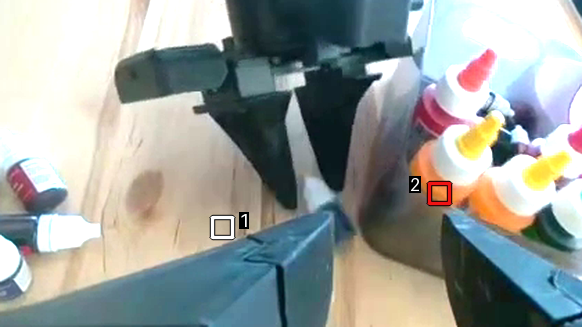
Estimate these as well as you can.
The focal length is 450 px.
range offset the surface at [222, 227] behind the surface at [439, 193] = 5.7 cm
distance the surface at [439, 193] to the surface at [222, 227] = 12.5 cm
